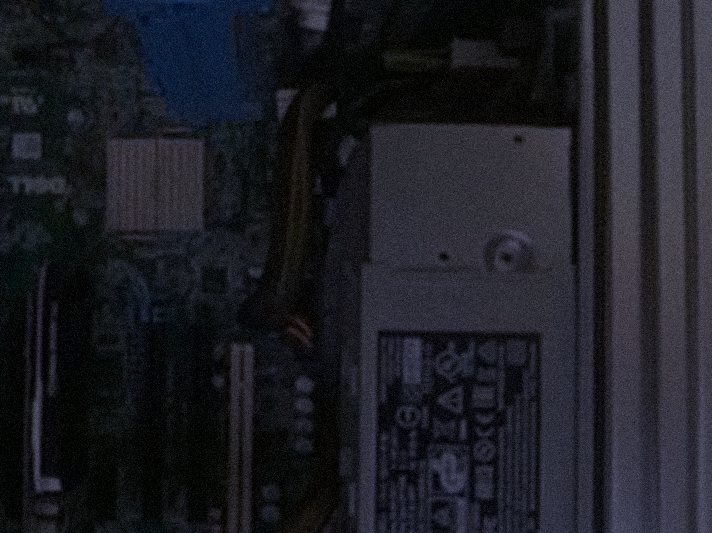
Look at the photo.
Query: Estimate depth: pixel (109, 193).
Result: About 0.456 metres
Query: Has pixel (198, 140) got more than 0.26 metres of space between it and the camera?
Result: Yes
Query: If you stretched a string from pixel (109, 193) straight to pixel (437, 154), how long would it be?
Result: About 0.187 metres
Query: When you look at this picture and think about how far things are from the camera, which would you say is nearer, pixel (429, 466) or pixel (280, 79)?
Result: Pixel (429, 466)
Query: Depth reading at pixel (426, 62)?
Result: About 0.401 metres
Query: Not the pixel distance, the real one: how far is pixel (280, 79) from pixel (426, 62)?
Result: About 0.076 metres
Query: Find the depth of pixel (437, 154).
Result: About 0.327 metres
